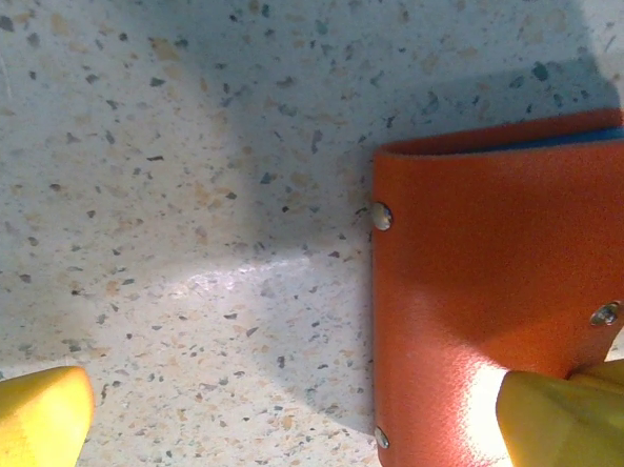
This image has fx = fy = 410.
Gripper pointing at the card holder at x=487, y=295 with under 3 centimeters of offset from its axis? no
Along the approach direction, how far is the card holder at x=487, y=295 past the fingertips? about 1.5 centimeters
